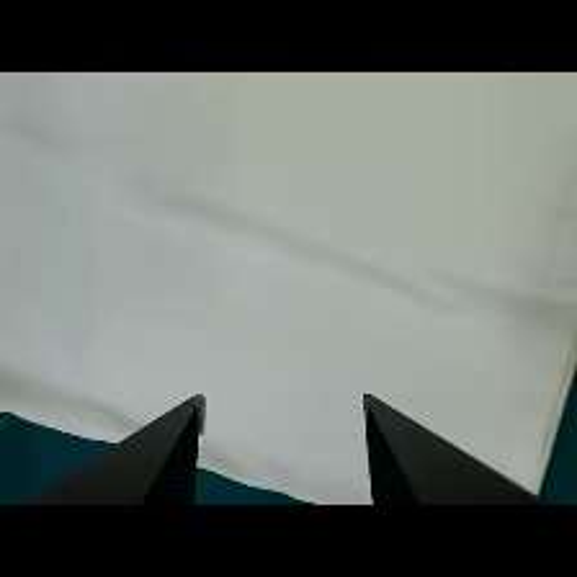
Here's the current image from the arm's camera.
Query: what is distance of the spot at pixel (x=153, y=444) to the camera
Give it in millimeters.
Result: Approx. 129 millimeters.
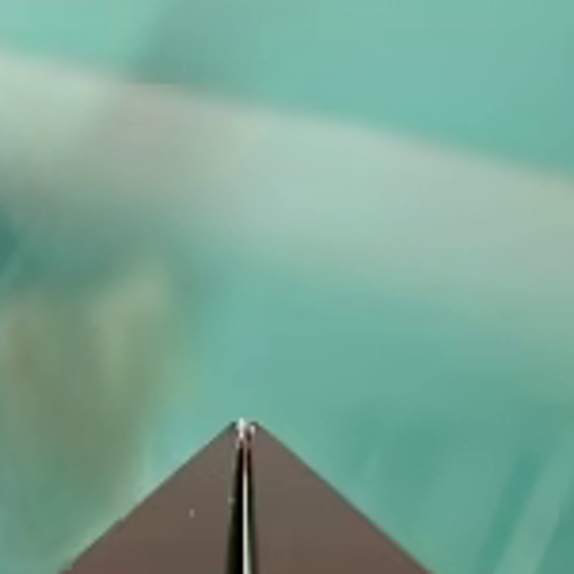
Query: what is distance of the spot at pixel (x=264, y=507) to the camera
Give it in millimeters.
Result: Approx. 141 millimeters.
